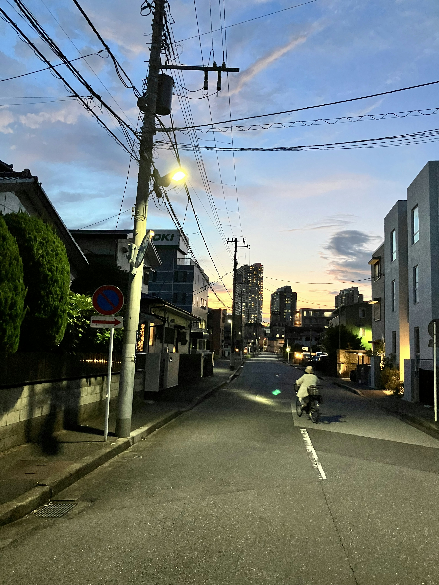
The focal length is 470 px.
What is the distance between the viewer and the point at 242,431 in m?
11.4

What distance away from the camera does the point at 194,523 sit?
5.01m

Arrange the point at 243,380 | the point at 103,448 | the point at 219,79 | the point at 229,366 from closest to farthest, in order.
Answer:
the point at 103,448, the point at 219,79, the point at 243,380, the point at 229,366

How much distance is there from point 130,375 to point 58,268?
2.67 metres

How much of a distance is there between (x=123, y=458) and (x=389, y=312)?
24.5 meters

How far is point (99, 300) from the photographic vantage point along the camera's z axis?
9.38m

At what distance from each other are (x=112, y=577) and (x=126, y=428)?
19.6ft

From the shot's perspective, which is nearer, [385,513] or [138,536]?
[138,536]

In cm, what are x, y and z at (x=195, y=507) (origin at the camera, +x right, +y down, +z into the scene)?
(-29, 254, 556)

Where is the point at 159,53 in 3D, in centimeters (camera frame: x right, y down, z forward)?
(-141, -564, 1111)

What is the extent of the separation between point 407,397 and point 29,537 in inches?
714

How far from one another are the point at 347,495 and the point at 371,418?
9.18m

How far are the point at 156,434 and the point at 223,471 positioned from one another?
3991 mm

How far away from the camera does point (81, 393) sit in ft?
35.6

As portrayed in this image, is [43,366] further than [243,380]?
No

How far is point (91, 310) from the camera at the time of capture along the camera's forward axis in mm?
12016

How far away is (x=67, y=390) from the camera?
1005 centimetres

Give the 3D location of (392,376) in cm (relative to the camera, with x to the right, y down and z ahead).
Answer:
(916, 447, 2498)

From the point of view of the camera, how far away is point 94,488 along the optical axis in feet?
21.0

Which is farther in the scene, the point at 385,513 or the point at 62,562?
the point at 385,513

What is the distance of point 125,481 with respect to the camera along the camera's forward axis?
6730 mm

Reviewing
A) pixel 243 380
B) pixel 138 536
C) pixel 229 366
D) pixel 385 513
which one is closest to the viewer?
pixel 138 536

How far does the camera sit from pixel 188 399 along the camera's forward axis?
725 inches
